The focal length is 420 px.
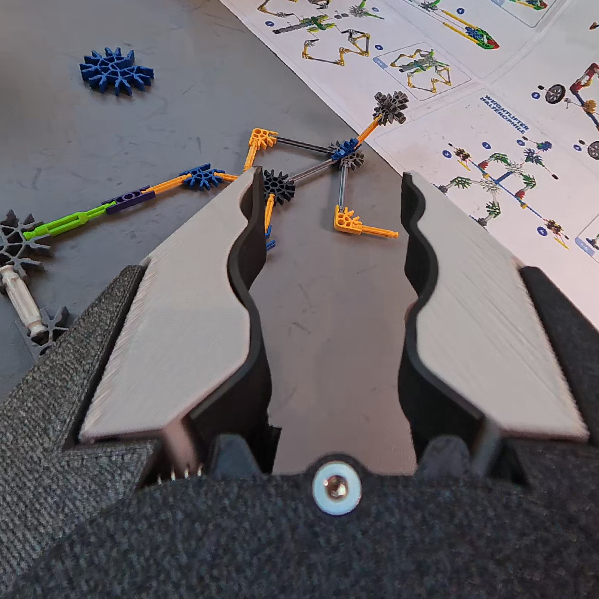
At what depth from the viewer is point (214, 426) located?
2.88 inches

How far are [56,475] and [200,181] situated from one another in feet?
0.554

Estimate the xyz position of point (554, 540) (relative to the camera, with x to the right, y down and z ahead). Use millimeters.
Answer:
(29, 26, 51)

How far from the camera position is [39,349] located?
16.6 cm

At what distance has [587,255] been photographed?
0.800 ft

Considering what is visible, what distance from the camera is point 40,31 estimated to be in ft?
0.790

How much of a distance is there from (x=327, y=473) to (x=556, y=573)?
2.7cm

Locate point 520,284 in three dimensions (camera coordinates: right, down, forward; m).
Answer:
(0.047, -0.004, 0.086)

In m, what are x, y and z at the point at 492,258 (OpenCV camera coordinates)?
(0.044, -0.010, 0.092)

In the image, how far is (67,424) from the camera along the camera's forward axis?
0.071 metres

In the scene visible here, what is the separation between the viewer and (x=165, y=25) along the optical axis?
266mm

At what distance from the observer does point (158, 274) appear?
0.094m

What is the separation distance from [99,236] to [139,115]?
0.081m

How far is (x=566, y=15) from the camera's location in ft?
0.923

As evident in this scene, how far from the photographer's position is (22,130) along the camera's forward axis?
210 millimetres
